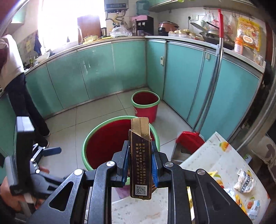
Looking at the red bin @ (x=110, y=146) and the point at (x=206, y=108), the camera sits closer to the red bin @ (x=110, y=146).
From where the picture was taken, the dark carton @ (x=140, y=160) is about 9 centimeters away.
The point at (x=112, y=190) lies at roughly 58 centimeters from the camera.
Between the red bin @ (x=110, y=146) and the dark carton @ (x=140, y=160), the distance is 39 centimeters.
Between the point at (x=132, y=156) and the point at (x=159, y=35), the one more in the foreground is the point at (x=132, y=156).
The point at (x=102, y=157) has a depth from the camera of 41 centimeters.
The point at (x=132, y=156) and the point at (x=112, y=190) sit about 69 centimeters from each other.
